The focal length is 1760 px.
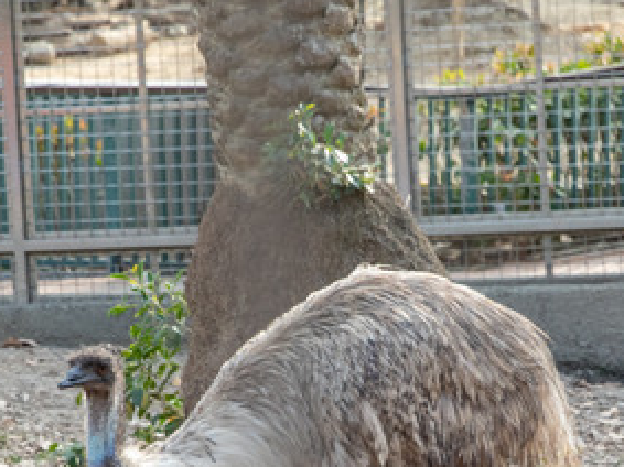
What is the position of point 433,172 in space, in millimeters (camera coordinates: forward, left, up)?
(10093, -689, 344)

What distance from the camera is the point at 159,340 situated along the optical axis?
6.92 metres

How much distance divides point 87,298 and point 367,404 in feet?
18.0

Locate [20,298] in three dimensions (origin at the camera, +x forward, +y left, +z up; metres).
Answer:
(10.16, 1.69, -0.38)

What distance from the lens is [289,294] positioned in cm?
657

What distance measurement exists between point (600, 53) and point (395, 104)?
10.3 ft

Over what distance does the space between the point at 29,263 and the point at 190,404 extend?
3777 millimetres

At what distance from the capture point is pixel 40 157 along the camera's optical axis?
1053 cm

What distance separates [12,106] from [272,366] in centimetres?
532

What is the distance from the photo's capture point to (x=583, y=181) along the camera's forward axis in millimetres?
9853

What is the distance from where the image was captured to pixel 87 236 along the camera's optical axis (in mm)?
10084

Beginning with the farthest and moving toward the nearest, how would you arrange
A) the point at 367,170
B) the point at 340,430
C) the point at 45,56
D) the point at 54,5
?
the point at 54,5 → the point at 45,56 → the point at 367,170 → the point at 340,430

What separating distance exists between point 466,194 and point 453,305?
5.29m

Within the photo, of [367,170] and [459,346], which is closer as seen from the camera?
[459,346]

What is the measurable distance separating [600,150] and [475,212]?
0.81 meters

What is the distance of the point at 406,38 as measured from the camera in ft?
31.6

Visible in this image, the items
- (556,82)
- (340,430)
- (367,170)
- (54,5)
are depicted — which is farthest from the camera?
(54,5)

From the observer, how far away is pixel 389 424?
197 inches

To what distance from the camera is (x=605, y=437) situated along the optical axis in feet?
27.6

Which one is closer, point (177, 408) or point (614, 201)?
point (177, 408)

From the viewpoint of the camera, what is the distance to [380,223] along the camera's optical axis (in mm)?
6642

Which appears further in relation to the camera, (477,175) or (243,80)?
(477,175)

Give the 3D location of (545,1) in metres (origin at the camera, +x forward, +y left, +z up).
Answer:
(26.10, -3.42, 3.40)
